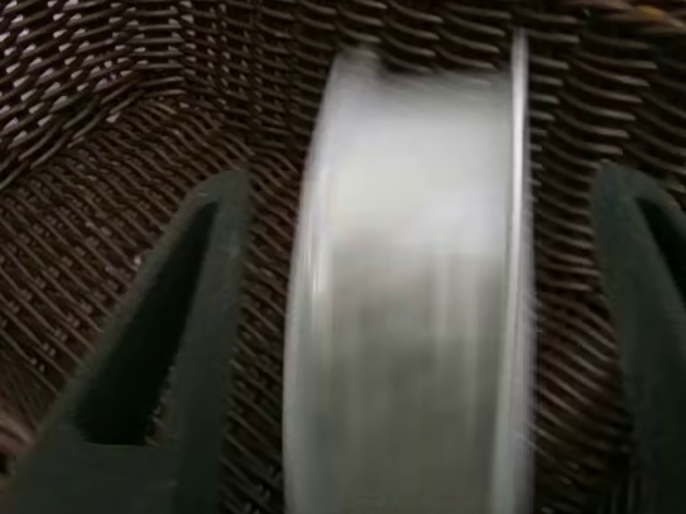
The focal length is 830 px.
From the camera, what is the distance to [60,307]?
29.4 cm

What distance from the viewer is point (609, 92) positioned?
0.804 ft

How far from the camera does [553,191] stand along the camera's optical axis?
0.28 m

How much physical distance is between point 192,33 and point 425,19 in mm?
124

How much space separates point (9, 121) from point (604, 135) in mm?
230

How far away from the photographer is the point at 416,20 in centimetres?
28.1

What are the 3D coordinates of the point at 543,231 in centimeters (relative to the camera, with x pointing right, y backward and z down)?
(7.1, -29.3, -0.9)

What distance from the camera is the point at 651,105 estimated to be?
0.787 feet

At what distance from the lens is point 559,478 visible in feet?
0.82

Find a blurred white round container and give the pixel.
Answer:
[409,335]

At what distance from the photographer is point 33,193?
332mm

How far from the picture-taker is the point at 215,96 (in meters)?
0.37

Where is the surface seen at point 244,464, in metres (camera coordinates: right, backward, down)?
(-0.030, -0.252, 0.063)

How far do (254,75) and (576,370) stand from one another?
18.0cm
